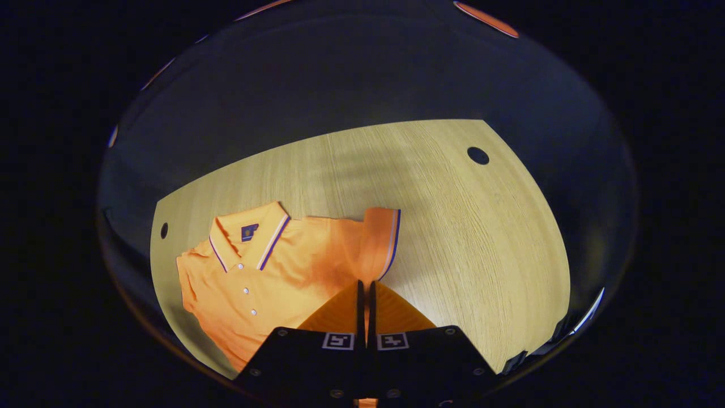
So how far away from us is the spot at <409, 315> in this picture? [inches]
3.7
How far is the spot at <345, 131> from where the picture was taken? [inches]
15.0
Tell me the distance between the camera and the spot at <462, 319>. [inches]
7.6
